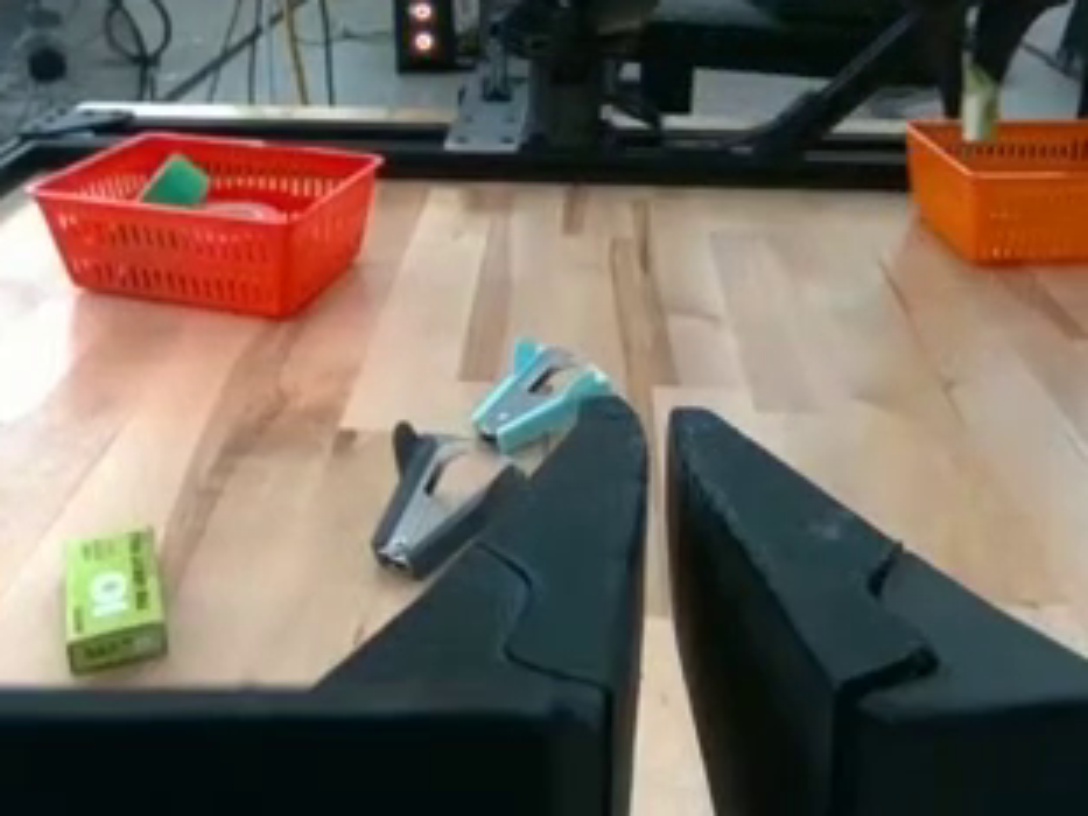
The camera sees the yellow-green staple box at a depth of 33 centimetres.
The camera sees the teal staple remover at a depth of 47 centimetres.
